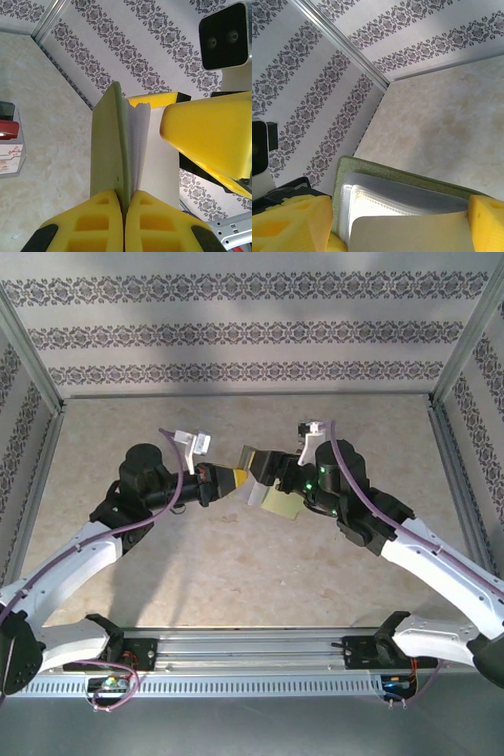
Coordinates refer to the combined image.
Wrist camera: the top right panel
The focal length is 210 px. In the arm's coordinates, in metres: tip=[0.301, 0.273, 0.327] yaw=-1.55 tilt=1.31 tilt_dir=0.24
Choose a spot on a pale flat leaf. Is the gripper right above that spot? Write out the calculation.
Pale flat leaf: pixel (409, 233)
Where the gripper would land: (400, 206)
Error right in the image: about 0.003 m
Error up in the image: about -0.012 m
Image right, in the arm's axes = (cos(yaw), sin(yaw)) = (cos(-1.55), sin(-1.55)) = (0.021, -1.000)
Image up, in the arm's axes = (-sin(yaw), cos(yaw)) = (1.000, 0.021)
Move = error right * image right + error up * image up = 0.003 * (0.021, -1.000) + (-0.012) * (1.000, 0.021) = (-0.012, -0.003) m
Target = tip + move = (0.301, 0.273) + (-0.012, -0.003) = (0.289, 0.270) m
Distance to move = sqrt((-0.012)^2 + (-0.003)^2) = 0.012 m
Lined up (within 0.02 m)? 0.012 < 0.02, so yes
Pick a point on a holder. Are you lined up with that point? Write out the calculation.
Holder: pixel (388, 173)
Where the gripper would land: (400, 206)
Error right in the image: about -0.004 m
Error up in the image: about 0.016 m
Image right, in the arm's axes = (cos(yaw), sin(yaw)) = (cos(-1.55), sin(-1.55)) = (0.021, -1.000)
Image up, in the arm's axes = (-sin(yaw), cos(yaw)) = (1.000, 0.021)
Move = error right * image right + error up * image up = -0.004 * (0.021, -1.000) + 0.016 * (1.000, 0.021) = (0.016, 0.004) m
Target = tip + move = (0.301, 0.273) + (0.016, 0.004) = (0.317, 0.277) m
Distance to move = sqrt(0.016^2 + 0.004^2) = 0.016 m
Lined up (within 0.02 m)? 0.016 < 0.02, so yes
